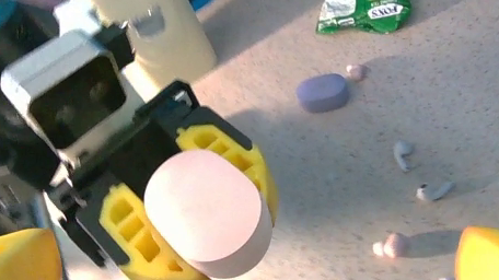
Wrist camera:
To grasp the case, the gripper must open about 4.0 cm.
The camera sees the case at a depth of 17.0 cm.
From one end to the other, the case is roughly 6.0 cm.
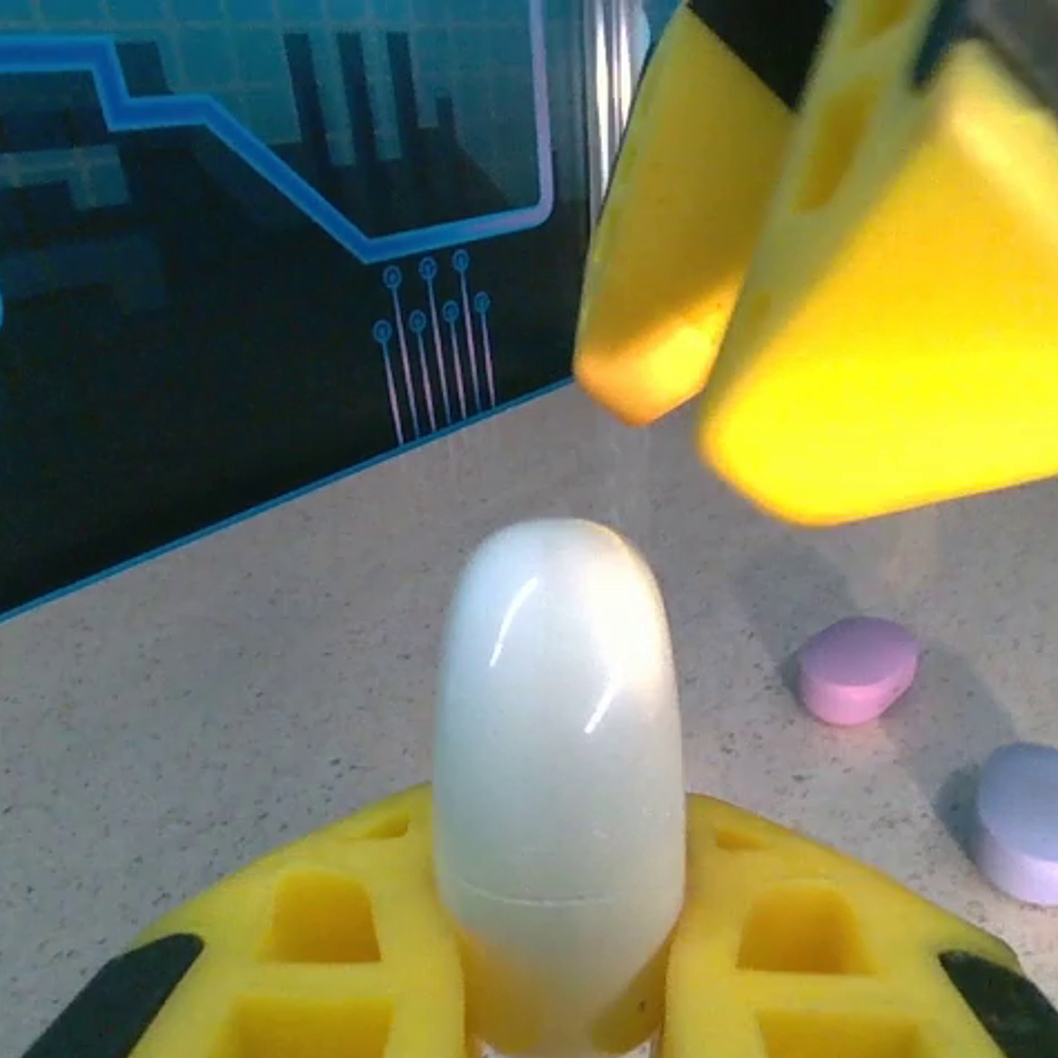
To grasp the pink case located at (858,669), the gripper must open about 5.1 cm.
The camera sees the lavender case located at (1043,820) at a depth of 28.5 cm.
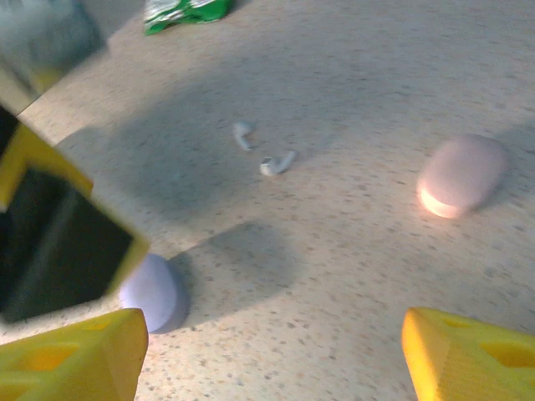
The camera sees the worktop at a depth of 22.4 cm.
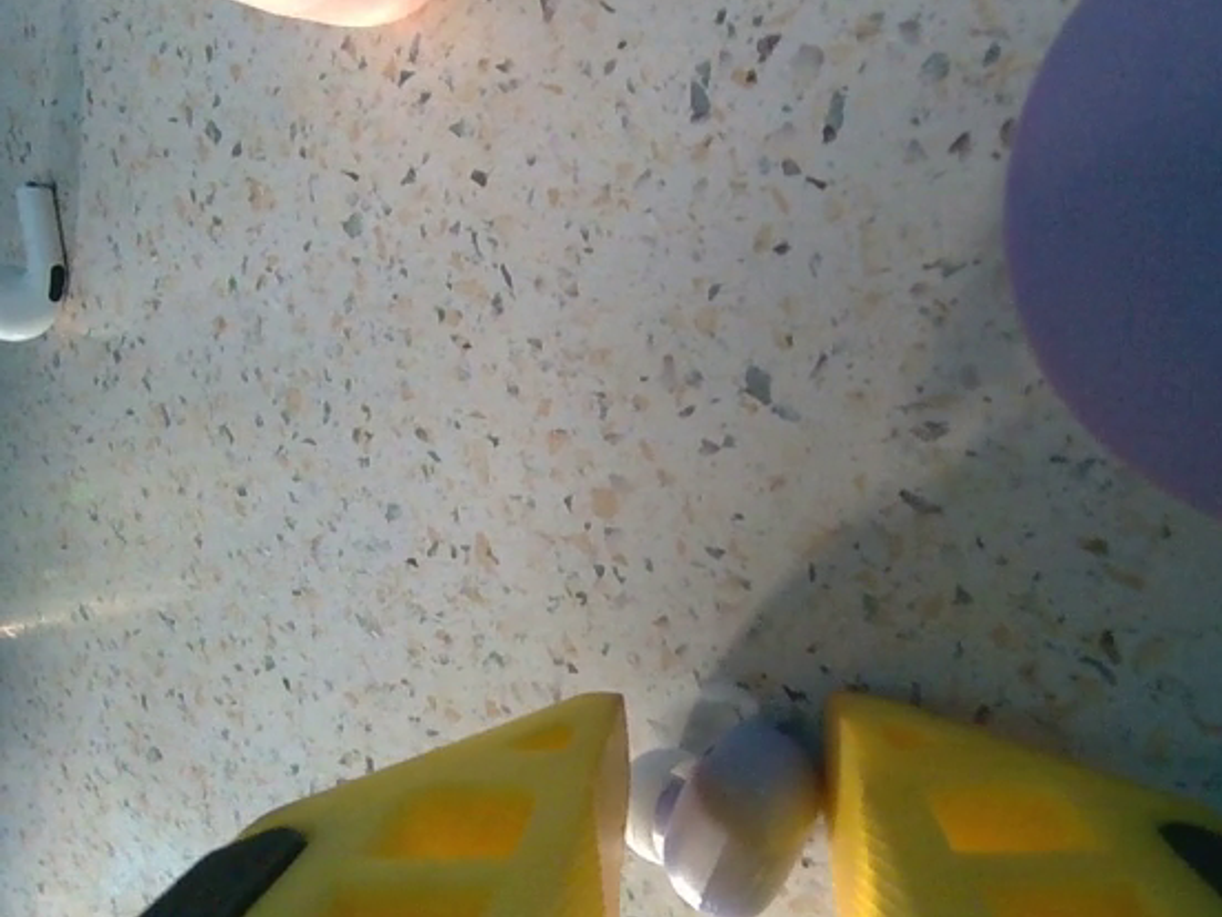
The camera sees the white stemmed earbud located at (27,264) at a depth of 17.7 cm.
